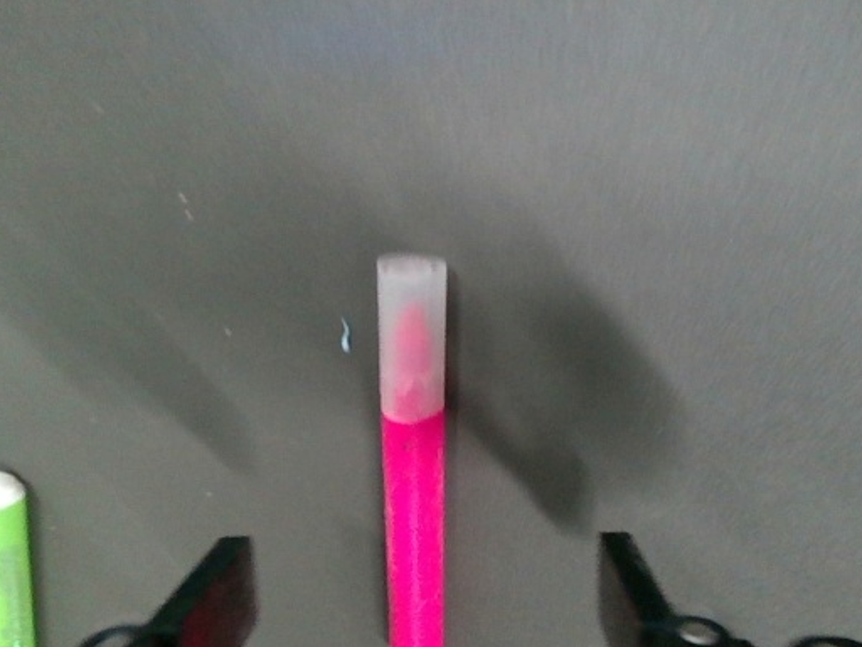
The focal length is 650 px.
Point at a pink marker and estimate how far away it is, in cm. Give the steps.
Position in the image: (409, 278)
Opposite edges: (384, 476), (443, 476)
Span in pixels = 443 - 384 = 59 px
True span: about 1.4 cm
Depth = focal length * true span / span in pixels = 650 * 1.4 / 59 = 15.4 cm
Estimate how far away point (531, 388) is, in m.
0.155
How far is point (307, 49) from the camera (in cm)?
13.7
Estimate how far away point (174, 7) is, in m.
0.140
